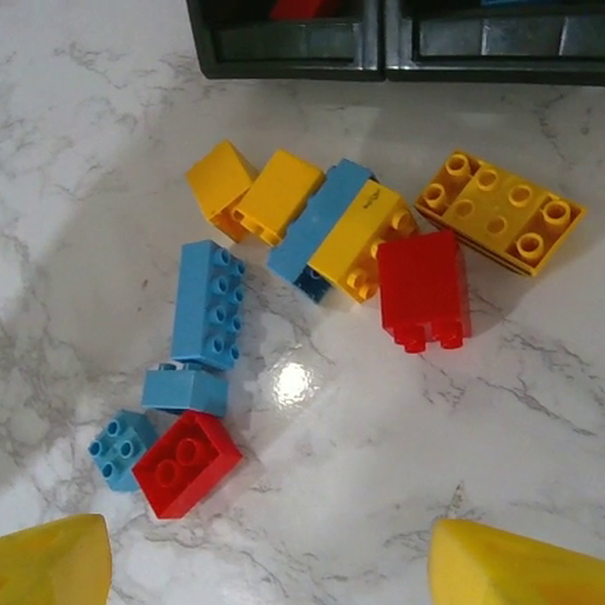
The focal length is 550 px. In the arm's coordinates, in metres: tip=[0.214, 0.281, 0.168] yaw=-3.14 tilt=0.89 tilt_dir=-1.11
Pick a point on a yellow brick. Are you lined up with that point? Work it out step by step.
Yellow brick: pixel (379, 217)
Where the gripper would land if lowered straight down: (454, 537)
Error right in the picture ≈ -0.012 m
Error up in the picture ≈ 0.133 m
Picture right, in the arm's axes = (cos(yaw), sin(yaw)) = (cos(-3.14), sin(-3.14)) = (-1.000, -0.002)
Picture up, in the arm's axes = (-sin(yaw), cos(yaw)) = (0.002, -1.000)
Move = error right × picture right + error up × picture up = -0.012 × (-1.000, -0.002) + 0.133 × (0.002, -1.000) = (0.012, -0.133) m
Target = tip + move = (0.214, 0.281) + (0.012, -0.133) = (0.226, 0.148) m
Length of the move = √(0.012² + (-0.133)²) = 0.134 m
Lined up (within 0.02 m)? 0.134 ≥ 0.02, so no
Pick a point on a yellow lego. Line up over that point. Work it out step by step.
Yellow lego: pixel (507, 217)
Where the gripper would land if lowered straight down: (454, 537)
Error right in the picture ≈ 0.039 m
Error up in the picture ≈ 0.125 m
Picture right, in the arm's axes = (cos(yaw), sin(yaw)) = (cos(-3.14), sin(-3.14)) = (-1.000, -0.002)
Picture up, in the arm's axes = (-sin(yaw), cos(yaw)) = (0.002, -1.000)
Move = error right × picture right + error up × picture up = 0.039 × (-1.000, -0.002) + 0.125 × (0.002, -1.000) = (-0.039, -0.125) m
Target = tip + move = (0.214, 0.281) + (-0.039, -0.125) = (0.175, 0.156) m
Length of the move = √((-0.039)² + (-0.125)²) = 0.131 m
Lined up to begin with (within 0.02 m)? 0.131 ≥ 0.02, so no
